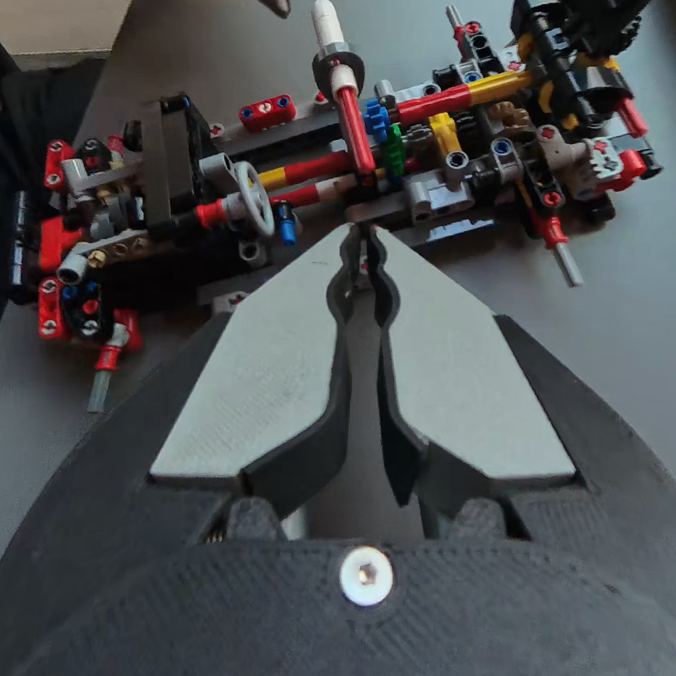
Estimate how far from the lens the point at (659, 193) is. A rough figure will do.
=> approx. 6 inches
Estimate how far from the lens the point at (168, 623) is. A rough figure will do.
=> approx. 2 inches
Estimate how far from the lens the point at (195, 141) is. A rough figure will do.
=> approx. 6 inches
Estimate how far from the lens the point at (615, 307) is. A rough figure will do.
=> approx. 6 inches
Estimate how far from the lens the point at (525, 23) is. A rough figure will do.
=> approx. 5 inches
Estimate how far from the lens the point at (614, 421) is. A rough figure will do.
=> approx. 3 inches
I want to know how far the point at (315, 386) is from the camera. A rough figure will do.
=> approx. 3 inches
